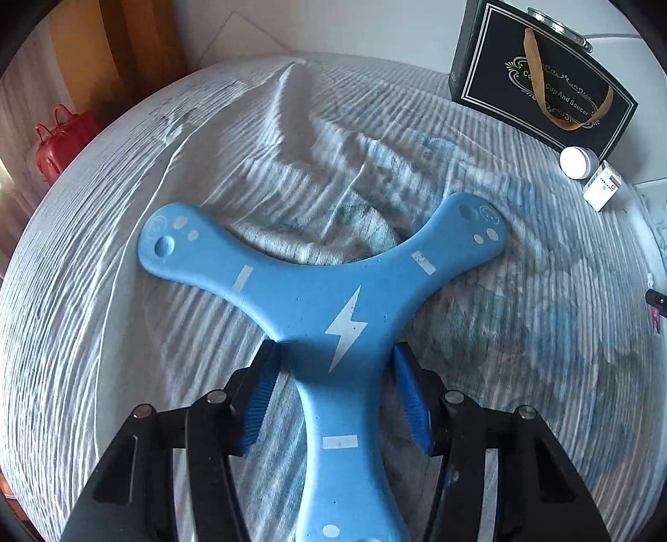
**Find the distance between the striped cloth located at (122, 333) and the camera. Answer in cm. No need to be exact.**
11 centimeters

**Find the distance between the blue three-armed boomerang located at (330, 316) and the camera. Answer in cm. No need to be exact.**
11 centimeters

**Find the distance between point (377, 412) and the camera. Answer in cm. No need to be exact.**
9 centimeters

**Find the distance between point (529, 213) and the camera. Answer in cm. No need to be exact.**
17 centimeters

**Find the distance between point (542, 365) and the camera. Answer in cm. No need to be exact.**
10 centimeters

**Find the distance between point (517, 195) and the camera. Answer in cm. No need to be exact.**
17 centimeters

